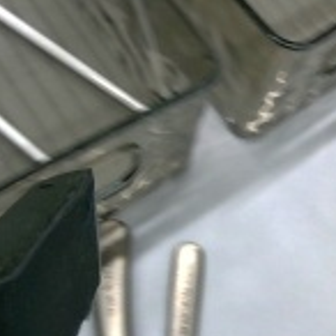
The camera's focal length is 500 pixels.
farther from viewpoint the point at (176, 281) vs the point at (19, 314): the point at (176, 281)
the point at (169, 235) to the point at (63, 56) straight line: 10.0 cm
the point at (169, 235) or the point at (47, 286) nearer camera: the point at (47, 286)
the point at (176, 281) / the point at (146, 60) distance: 9.5 cm
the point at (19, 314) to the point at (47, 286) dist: 0.9 cm
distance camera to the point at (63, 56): 24.5 cm
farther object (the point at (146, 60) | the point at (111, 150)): the point at (146, 60)
